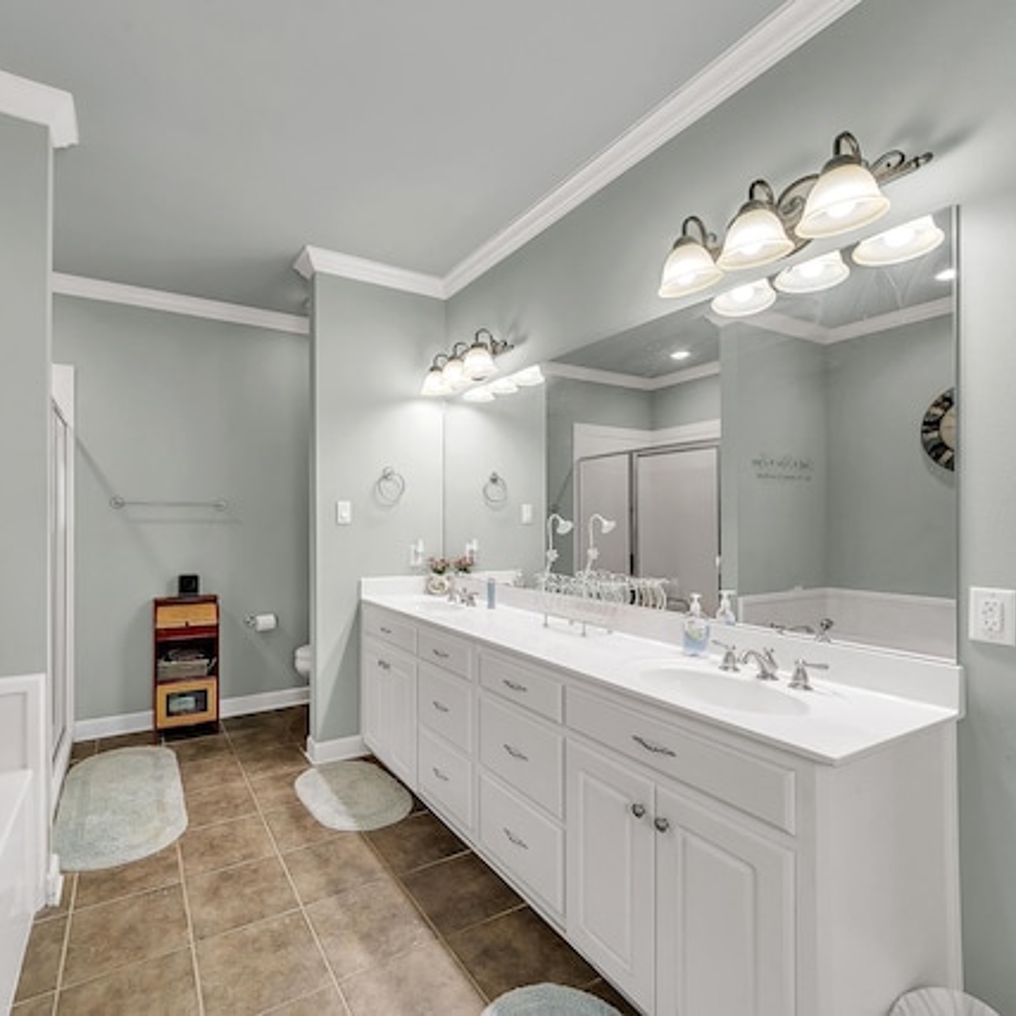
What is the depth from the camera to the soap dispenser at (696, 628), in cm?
178.6
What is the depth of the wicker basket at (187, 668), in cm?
334.6
